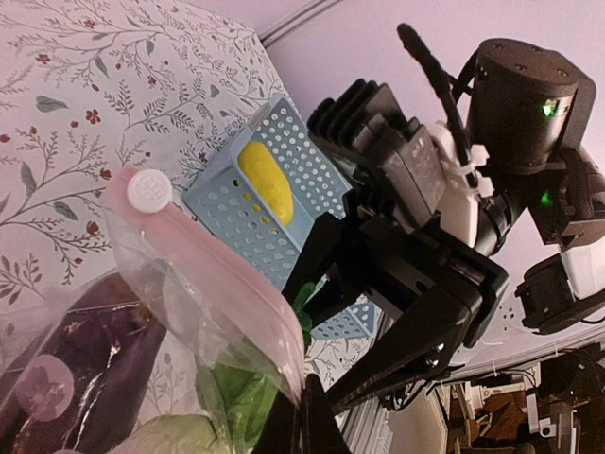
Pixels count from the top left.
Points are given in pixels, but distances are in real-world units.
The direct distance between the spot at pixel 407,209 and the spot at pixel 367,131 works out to 0.03 metres.
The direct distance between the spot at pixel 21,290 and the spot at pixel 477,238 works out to 0.28 metres.
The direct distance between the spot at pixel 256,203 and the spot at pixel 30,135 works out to 0.21 metres.
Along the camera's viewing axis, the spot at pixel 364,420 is 0.07 metres out.
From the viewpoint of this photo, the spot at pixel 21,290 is 0.16 metres away.
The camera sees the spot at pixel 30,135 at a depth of 0.19 metres.
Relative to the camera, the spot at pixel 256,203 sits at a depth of 0.29 metres.
